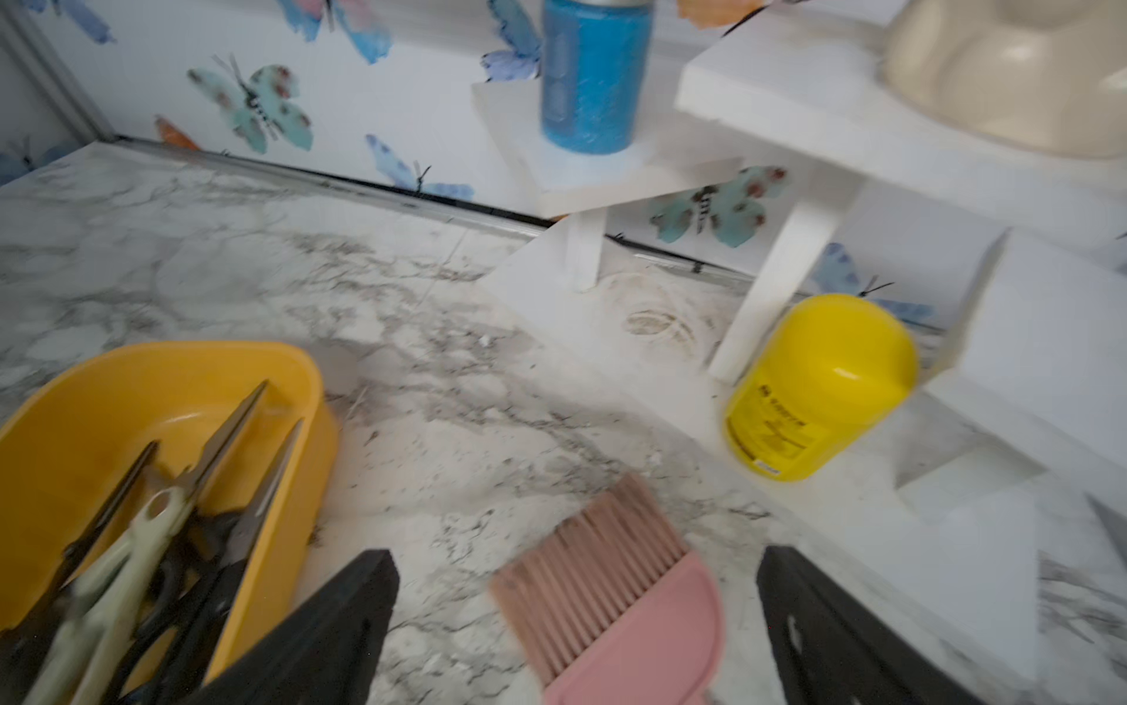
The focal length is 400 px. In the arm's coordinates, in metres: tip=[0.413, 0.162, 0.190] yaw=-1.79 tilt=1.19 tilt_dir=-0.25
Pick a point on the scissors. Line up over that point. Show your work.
Scissors: pixel (197, 613)
Spot straight below the gripper: (540, 661)
Gap right in the picture ≈ -0.187 m
Gap up in the picture ≈ 0.016 m
Picture right, in the arm's axes = (cos(yaw), sin(yaw)) = (cos(-1.79), sin(-1.79)) = (-0.217, -0.976)
Picture up, in the arm's axes = (-sin(yaw), cos(yaw)) = (0.976, -0.217)
Move = gap right × picture right + gap up × picture up = -0.187 × (-0.217, -0.976) + 0.016 × (0.976, -0.217) = (0.056, 0.179) m
Goal = tip + move = (0.413, 0.162) + (0.056, 0.179) = (0.469, 0.341) m
Distance to move = √(0.056² + 0.179²) = 0.188 m
Lined up already (within 0.02 m)? 0.188 ≥ 0.02, so no
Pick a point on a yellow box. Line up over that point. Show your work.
Yellow box: pixel (158, 390)
Spot straight below the gripper: (540, 661)
Gap right in the picture ≈ -0.278 m
Gap up in the picture ≈ 0.137 m
Picture right, in the arm's axes = (cos(yaw), sin(yaw)) = (cos(-1.79), sin(-1.79)) = (-0.217, -0.976)
Picture up, in the arm's axes = (-sin(yaw), cos(yaw)) = (0.976, -0.217)
Move = gap right × picture right + gap up × picture up = -0.278 × (-0.217, -0.976) + 0.137 × (0.976, -0.217) = (0.194, 0.242) m
Goal = tip + move = (0.413, 0.162) + (0.194, 0.242) = (0.607, 0.404) m
Distance to move = √(0.194² + 0.242²) = 0.310 m
Lined up already (within 0.02 m)? 0.310 ≥ 0.02, so no
